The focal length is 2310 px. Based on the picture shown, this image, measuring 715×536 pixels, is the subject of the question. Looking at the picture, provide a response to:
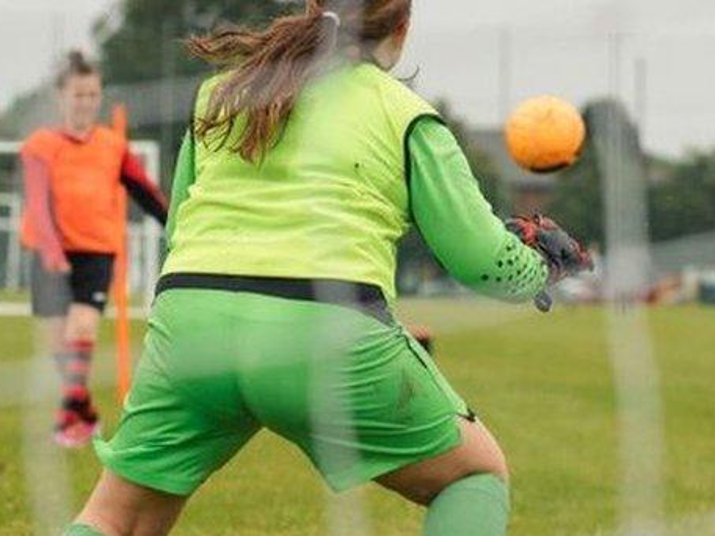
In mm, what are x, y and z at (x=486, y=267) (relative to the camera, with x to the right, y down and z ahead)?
(237, -1, 4250)

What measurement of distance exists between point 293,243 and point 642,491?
561cm

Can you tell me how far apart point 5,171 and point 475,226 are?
26598mm

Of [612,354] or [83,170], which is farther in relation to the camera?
[612,354]

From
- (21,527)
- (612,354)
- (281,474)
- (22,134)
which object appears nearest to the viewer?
(21,527)

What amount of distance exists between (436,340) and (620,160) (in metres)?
15.3

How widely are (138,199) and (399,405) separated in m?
6.03

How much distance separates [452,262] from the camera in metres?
4.26

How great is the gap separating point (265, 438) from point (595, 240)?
22643mm

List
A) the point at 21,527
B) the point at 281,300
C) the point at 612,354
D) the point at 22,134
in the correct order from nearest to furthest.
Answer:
1. the point at 281,300
2. the point at 21,527
3. the point at 612,354
4. the point at 22,134

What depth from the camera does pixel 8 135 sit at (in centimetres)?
3077

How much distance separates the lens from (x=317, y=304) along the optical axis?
417cm

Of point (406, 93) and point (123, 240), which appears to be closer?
point (406, 93)

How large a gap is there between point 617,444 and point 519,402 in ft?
9.01

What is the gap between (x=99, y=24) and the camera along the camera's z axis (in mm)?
36761

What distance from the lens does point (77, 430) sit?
10.3 m

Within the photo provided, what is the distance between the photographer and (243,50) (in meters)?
4.32

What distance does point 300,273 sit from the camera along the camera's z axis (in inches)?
165

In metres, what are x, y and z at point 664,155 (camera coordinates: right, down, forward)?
(3.10, -1.13, 23.48)

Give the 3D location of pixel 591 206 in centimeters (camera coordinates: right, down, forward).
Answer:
(317, -84, 3138)

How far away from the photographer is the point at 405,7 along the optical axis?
4363 millimetres

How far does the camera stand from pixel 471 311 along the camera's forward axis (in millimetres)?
24109

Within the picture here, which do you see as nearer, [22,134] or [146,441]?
[146,441]
